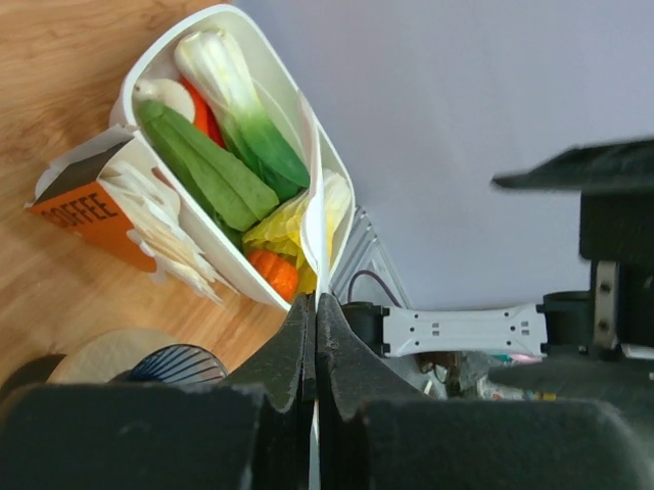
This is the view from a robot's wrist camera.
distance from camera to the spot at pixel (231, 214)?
20 inches

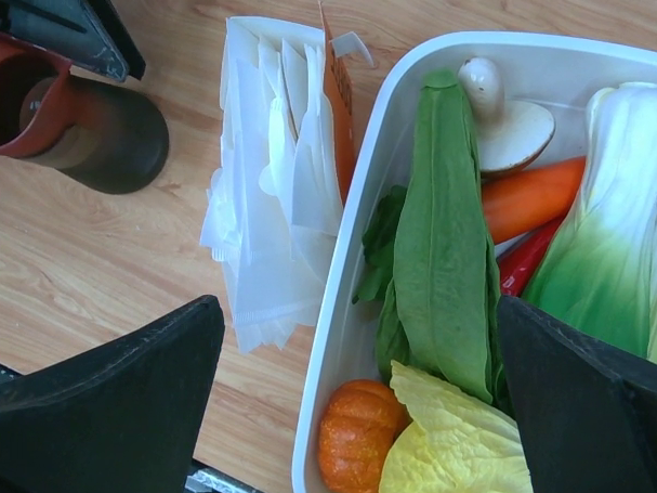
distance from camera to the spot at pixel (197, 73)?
16 inches

